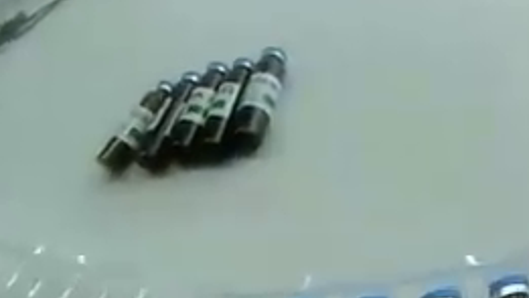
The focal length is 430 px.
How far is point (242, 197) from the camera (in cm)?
20.7
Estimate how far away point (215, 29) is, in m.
0.323
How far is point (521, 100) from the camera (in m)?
0.167
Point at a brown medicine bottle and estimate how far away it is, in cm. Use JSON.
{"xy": [124, 146], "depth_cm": 25.1}
